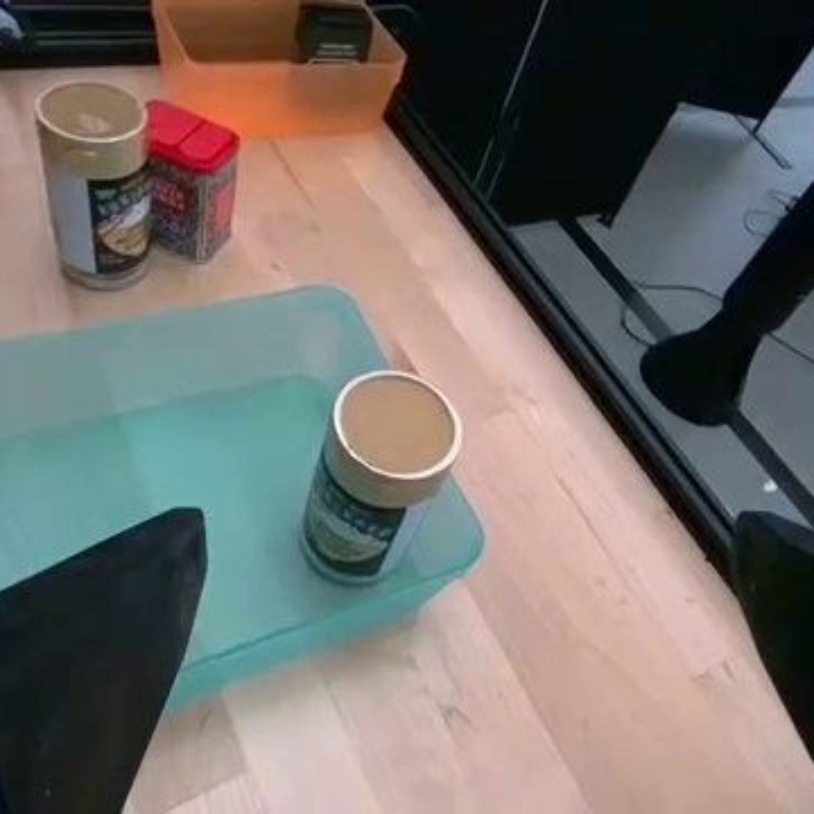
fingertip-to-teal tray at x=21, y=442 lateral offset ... left 21 cm
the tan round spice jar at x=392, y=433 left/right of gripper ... left
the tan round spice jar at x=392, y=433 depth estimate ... 32 cm
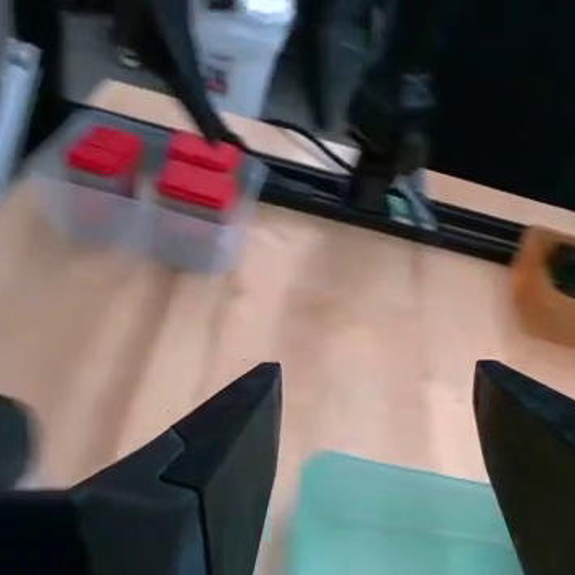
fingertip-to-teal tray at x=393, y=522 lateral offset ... right 4 cm
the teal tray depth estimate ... 37 cm
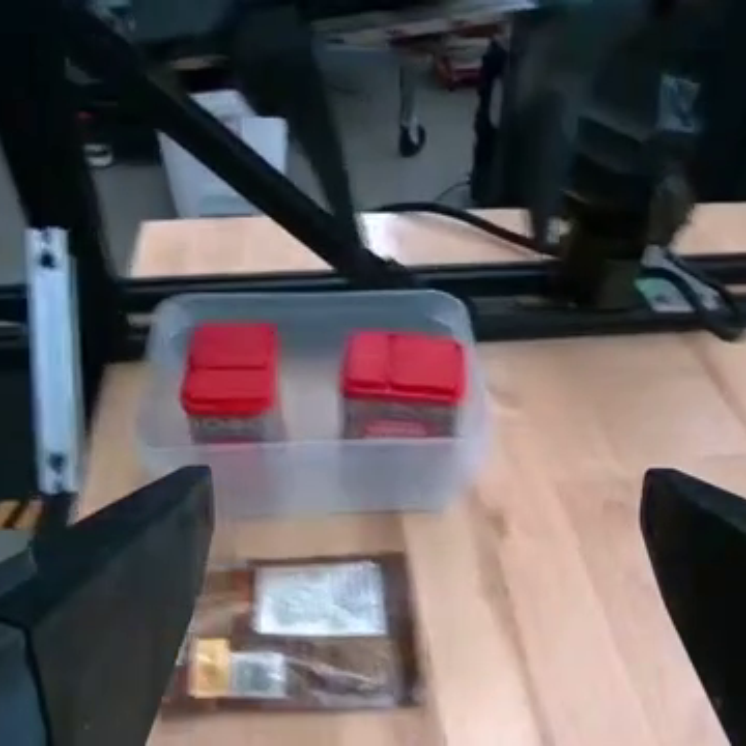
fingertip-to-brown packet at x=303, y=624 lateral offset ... left 4 cm
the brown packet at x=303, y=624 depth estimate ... 32 cm
